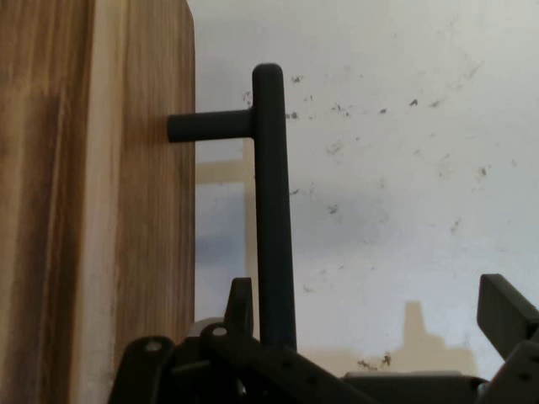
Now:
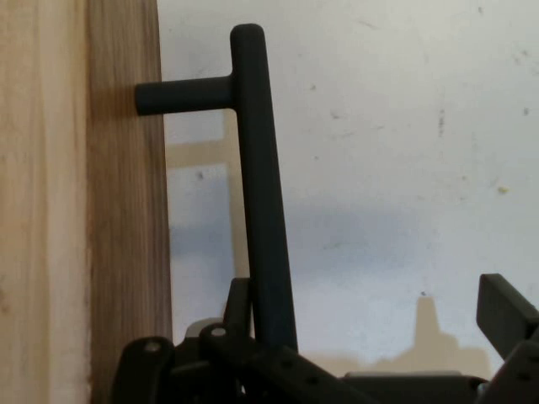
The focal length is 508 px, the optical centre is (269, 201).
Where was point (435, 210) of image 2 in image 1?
out of view
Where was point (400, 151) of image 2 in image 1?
out of view
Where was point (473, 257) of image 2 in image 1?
out of view
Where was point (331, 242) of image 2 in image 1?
out of view
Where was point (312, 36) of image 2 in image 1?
out of view
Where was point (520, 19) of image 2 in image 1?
out of view
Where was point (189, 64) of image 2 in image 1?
[460, 60]
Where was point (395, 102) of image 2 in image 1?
out of view
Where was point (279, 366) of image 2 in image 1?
on the gripper
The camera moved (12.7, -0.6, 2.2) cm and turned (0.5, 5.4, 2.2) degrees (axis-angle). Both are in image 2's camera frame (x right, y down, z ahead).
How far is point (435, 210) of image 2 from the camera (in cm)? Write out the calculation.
Same point in image 1: out of view, so can't triangulate
Depth ≈ 26.1 cm
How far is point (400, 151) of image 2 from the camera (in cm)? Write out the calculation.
Same point in image 1: out of view, so can't triangulate
Depth ≈ 27.1 cm
